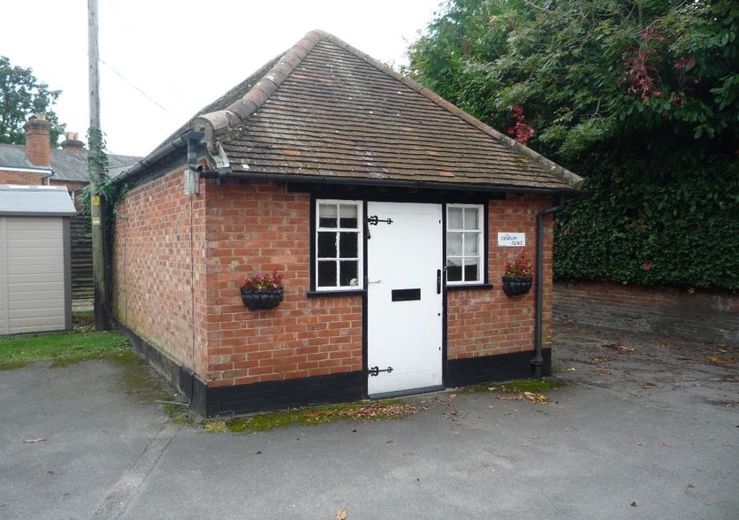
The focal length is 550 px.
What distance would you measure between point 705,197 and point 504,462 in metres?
7.21

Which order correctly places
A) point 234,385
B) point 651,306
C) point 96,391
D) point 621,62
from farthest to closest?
point 651,306
point 621,62
point 96,391
point 234,385

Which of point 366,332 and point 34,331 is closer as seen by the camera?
point 366,332

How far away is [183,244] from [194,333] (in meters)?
1.14

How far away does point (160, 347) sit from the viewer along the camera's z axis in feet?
26.2

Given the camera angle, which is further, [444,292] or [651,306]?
[651,306]

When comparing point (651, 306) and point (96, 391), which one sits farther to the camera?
point (651, 306)

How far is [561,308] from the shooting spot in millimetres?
12766

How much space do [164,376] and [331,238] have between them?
10.6ft

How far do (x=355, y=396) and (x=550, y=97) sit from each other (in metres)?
7.92

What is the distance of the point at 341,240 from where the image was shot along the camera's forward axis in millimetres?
6520

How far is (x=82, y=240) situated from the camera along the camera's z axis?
1314cm

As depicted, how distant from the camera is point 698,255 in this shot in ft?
32.0

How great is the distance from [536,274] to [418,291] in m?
1.99

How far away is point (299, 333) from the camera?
6.24 m

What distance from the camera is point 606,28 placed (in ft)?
28.4

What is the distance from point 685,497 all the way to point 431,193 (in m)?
4.17

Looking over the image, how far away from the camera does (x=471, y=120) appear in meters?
8.74

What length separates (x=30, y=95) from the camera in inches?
1788

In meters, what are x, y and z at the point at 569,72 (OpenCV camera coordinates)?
(3.76, -3.53, 10.27)

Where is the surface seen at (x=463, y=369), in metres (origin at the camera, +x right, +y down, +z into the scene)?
(1.25, 1.45, 7.27)

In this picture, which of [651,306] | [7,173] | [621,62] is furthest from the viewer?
[7,173]

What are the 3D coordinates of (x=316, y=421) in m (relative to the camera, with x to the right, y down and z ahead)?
(-0.57, 1.73, 5.86)
